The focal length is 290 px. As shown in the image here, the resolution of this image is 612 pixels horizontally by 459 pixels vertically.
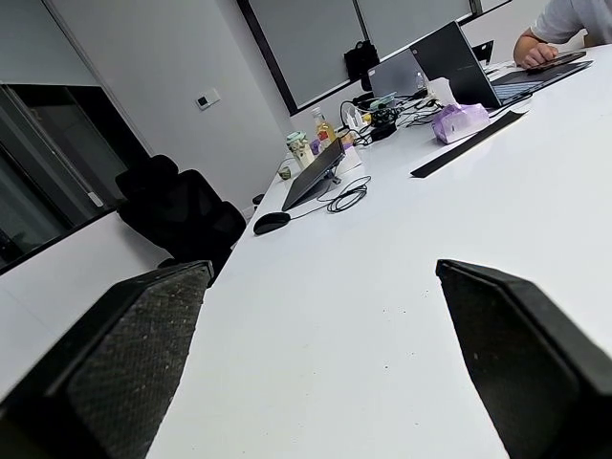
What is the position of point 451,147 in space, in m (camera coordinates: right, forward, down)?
(0.316, 0.674, -0.233)

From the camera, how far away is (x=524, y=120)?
2.022 feet

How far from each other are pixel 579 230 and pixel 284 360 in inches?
13.32

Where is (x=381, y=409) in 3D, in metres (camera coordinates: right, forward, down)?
(0.052, 0.231, 0.128)

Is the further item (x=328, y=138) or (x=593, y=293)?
(x=328, y=138)

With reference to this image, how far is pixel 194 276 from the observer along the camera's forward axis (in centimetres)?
8.6

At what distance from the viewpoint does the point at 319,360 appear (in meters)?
0.303

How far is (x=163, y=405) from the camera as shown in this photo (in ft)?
0.230

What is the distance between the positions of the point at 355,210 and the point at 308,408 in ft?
1.405

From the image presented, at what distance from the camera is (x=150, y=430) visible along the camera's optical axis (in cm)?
6.5

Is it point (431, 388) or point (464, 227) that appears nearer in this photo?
point (431, 388)

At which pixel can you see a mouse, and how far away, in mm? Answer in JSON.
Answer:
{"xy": [271, 221], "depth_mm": 760}

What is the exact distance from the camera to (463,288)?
0.264 ft

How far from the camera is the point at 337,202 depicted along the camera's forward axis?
0.705 m

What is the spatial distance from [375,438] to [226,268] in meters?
0.528

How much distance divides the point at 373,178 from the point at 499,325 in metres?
0.715

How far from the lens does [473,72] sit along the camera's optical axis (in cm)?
73.0

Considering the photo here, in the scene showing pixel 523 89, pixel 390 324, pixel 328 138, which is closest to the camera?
pixel 390 324
